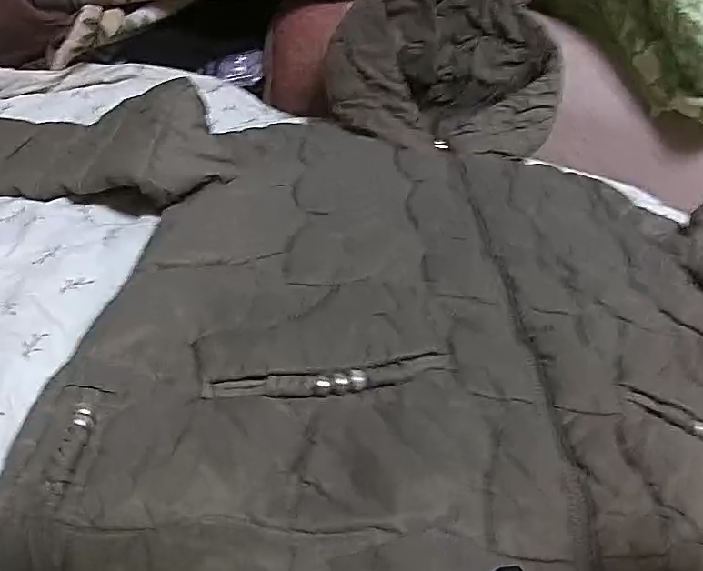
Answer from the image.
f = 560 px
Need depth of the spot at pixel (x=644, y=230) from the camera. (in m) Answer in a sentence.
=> The spot at pixel (x=644, y=230) sits about 0.549 meters away.
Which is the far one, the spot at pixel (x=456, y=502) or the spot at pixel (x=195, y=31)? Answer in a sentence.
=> The spot at pixel (x=195, y=31) is more distant.
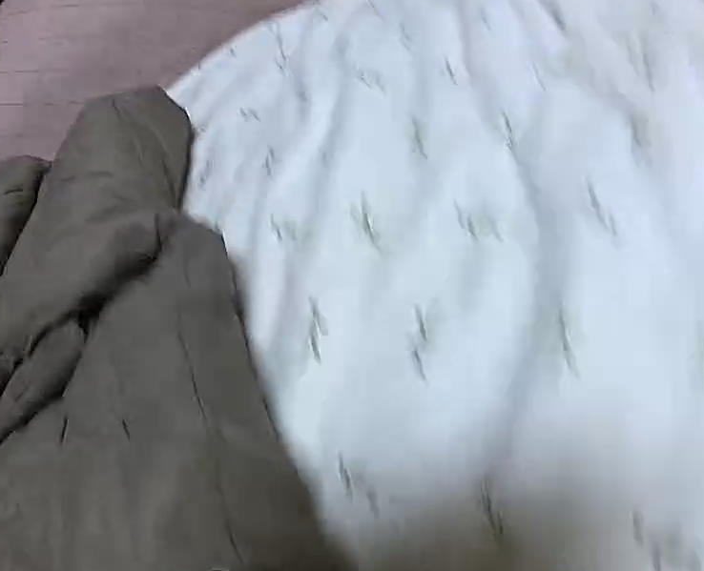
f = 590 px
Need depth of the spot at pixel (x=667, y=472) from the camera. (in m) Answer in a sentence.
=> The spot at pixel (x=667, y=472) sits about 0.156 meters away.
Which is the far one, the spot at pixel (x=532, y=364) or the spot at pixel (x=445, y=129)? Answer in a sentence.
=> The spot at pixel (x=445, y=129) is more distant.
